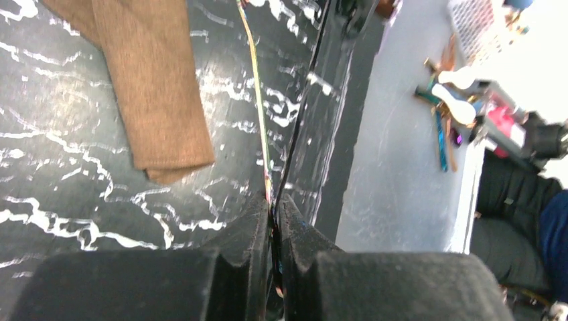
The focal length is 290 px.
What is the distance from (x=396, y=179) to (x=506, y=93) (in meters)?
0.517

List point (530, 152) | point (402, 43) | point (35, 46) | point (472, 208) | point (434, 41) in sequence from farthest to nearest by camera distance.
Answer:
1. point (530, 152)
2. point (472, 208)
3. point (434, 41)
4. point (402, 43)
5. point (35, 46)

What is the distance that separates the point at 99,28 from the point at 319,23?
1.013 feet

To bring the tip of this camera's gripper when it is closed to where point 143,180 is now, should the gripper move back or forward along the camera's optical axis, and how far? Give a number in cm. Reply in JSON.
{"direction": "forward", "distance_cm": 16.6}

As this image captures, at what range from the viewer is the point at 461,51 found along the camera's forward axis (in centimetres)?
67.4

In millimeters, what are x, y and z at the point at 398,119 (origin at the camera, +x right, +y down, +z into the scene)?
(232, -85, 560)

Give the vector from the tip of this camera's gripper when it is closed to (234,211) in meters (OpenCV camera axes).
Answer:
(-0.055, 0.045, 0.224)

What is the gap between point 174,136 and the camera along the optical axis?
30.4 cm

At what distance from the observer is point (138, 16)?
28.0 cm

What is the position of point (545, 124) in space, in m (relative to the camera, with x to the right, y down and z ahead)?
(0.806, -0.119, 0.864)

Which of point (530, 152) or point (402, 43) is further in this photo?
point (530, 152)

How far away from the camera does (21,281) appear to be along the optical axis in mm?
261

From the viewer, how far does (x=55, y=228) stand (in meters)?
0.273

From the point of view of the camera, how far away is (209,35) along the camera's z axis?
355 mm

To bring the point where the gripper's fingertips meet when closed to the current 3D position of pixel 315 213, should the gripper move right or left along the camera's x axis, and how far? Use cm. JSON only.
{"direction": "right", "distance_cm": 5.8}

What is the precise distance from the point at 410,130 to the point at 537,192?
2.138 feet

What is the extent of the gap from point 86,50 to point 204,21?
135mm

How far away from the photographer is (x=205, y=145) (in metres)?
0.325

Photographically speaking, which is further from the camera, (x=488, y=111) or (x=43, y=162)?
(x=488, y=111)

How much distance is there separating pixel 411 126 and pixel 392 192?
143 mm

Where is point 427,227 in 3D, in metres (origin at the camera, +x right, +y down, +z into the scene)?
(0.322, 0.140, 0.622)

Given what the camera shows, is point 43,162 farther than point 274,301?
No

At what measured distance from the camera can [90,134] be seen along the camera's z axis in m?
0.289

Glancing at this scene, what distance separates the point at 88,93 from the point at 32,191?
0.106 m

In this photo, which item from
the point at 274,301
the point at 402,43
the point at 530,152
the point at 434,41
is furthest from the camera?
the point at 530,152

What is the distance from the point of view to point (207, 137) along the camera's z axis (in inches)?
13.00

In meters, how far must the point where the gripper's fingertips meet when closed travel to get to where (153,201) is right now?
0.221
